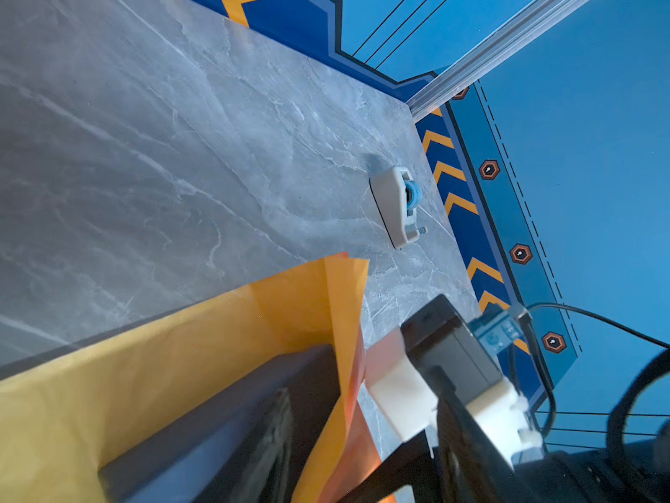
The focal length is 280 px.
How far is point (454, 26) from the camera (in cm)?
53.8
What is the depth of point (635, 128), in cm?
52.6
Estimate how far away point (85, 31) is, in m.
0.221
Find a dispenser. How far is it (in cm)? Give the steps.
Location: (398, 206)
Edge pixels: (388, 169), (416, 240)
Size in the image = sqrt((416 - 388)^2 + (240 - 169)^2) = 76 px
Physical size ≈ 11.3 cm
Depth = focal length * physical size / size in the image = 280 * 11.3 / 76 = 41.6 cm
